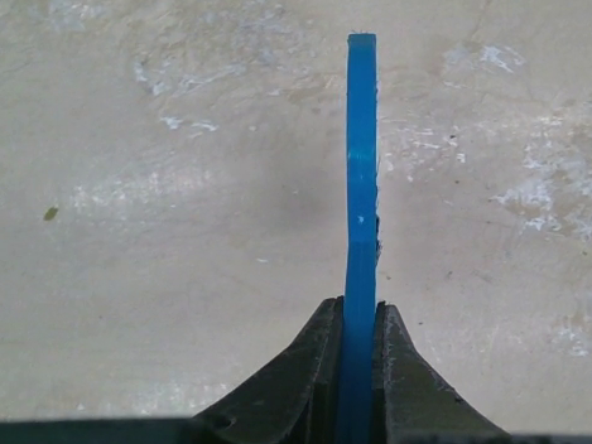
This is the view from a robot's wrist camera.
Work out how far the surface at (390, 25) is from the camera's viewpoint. about 28.1 cm
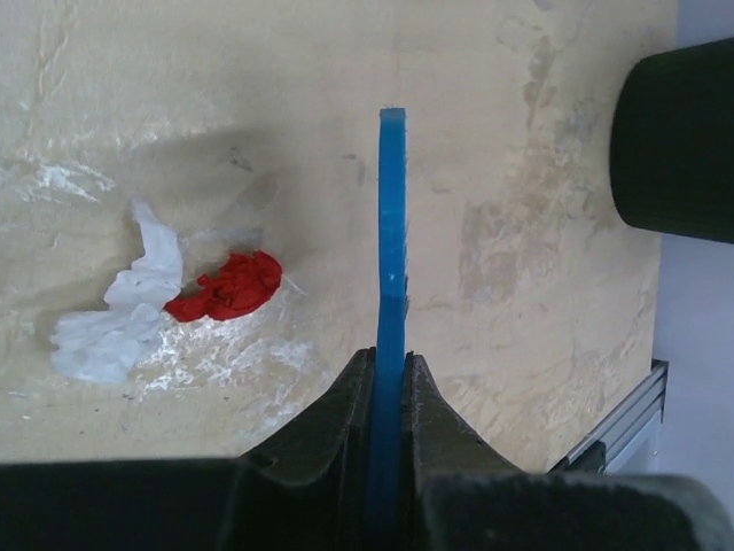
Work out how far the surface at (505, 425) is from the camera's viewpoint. about 42.6 cm
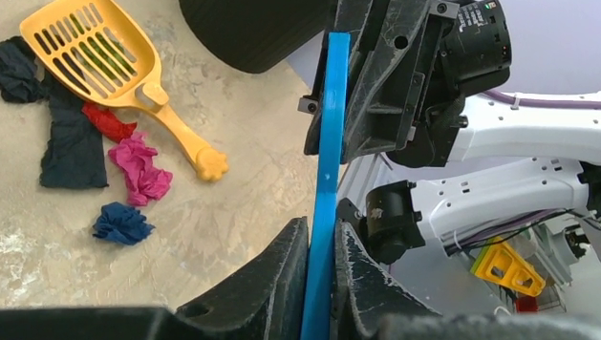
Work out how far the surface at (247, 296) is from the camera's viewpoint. about 8.3 cm
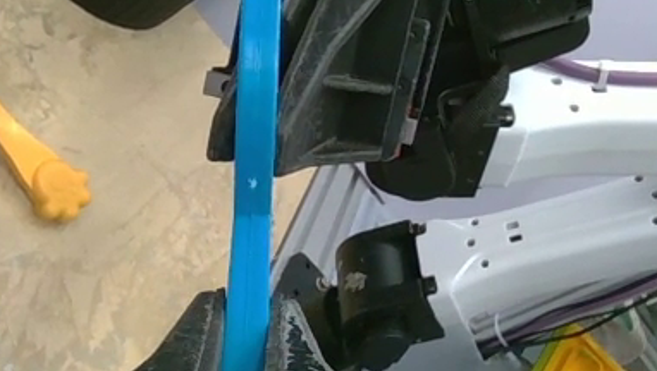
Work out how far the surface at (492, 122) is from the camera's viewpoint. about 37.3 cm
